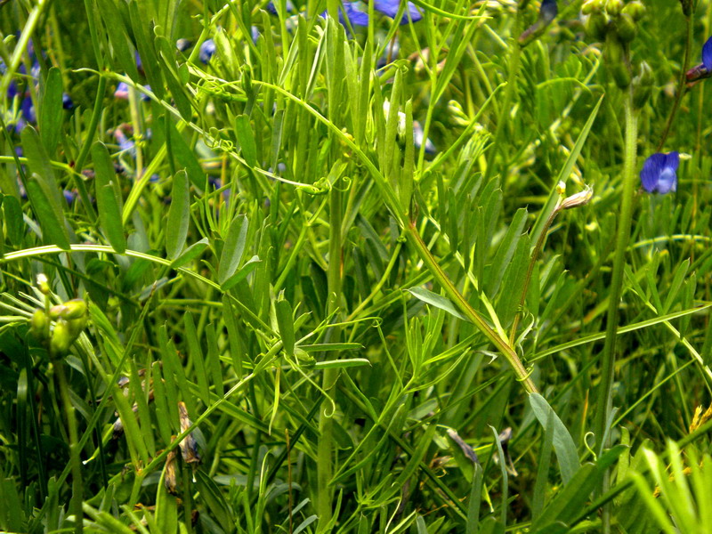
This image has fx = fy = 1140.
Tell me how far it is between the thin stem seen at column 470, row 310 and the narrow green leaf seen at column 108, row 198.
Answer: 0.08m
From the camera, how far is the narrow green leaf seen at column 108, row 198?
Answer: 0.24m
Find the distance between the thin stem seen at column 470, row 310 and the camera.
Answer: 0.24m
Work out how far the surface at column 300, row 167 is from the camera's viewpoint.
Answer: 0.29m
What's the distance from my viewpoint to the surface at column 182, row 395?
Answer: 0.26m
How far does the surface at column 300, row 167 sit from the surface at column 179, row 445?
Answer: 0.07m
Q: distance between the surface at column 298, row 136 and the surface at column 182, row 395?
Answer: 0.07m
